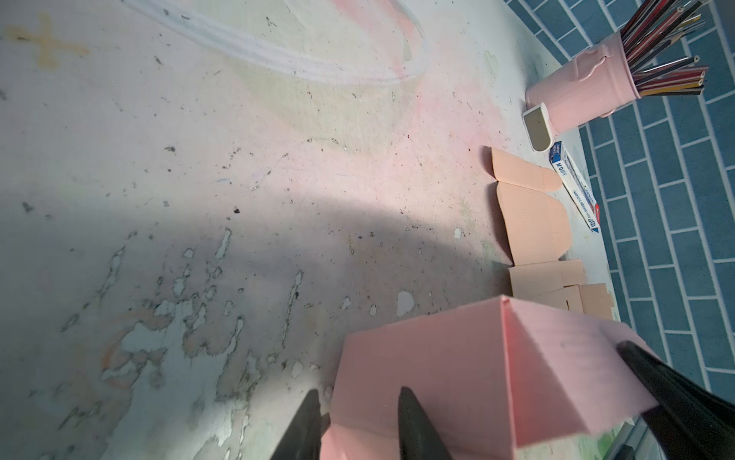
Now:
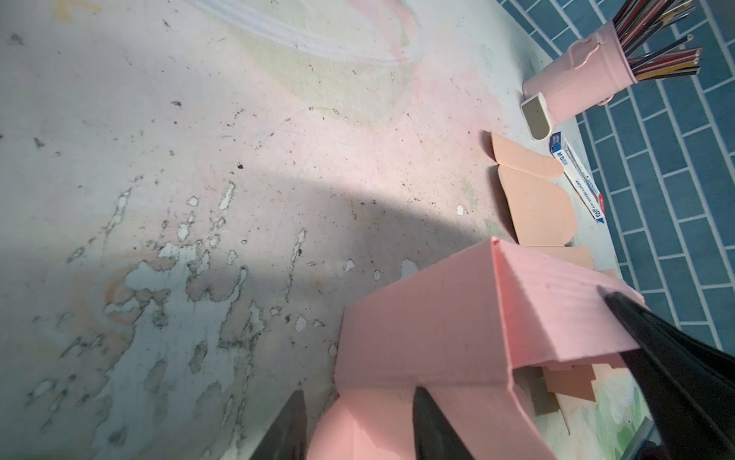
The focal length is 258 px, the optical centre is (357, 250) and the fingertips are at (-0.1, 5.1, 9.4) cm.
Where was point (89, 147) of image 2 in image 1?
[80, 207]
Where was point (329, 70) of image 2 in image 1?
[329, 96]
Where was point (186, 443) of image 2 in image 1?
out of view
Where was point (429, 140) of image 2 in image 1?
[429, 162]
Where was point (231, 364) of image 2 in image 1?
[228, 417]
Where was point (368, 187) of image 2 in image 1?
[366, 219]
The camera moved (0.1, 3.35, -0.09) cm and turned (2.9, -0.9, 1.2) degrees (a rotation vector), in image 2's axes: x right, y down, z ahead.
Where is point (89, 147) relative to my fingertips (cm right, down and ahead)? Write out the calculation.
Same point in image 1: (80, 207)
Lens distortion: small
Without the rotation = (80, 207) rotated by (-2.9, 0.9, -1.2) degrees = (90, 227)
Shift in y = 227 - 147 = 80 px
Pixels from centre = 227 - 250 = -23 px
Depth = (focal length · move down - pixels from centre · move ahead) / shift = (258 · 3.35 - (-23) · (-0.09)) / 80 = (864.3 - 2.07) / 80 = 862.23 / 80 = 10.8 cm
Right of the camera ≈ -11.2 cm
Down from the camera ≈ -4.1 cm
Offset = (right, down, depth) - fingertips = (-11.2, -4.1, 10.8) - (-0.1, 5.1, 9.4) = (-11.1, -9.2, 1.4) cm
If I closed now, would that point be between the fingertips? no
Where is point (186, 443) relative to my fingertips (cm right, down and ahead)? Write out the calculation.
Same point in image 1: out of view, so can't triangulate
Estimated depth ≈ 11.2 cm
Right of the camera ≈ -7.5 cm
Down from the camera ≈ 7.8 cm
Offset = (right, down, depth) - fingertips = (-7.5, 7.8, 11.2) - (-0.1, 5.1, 9.4) = (-7.4, 2.7, 1.8) cm
If I closed now, would that point be between the fingertips? no
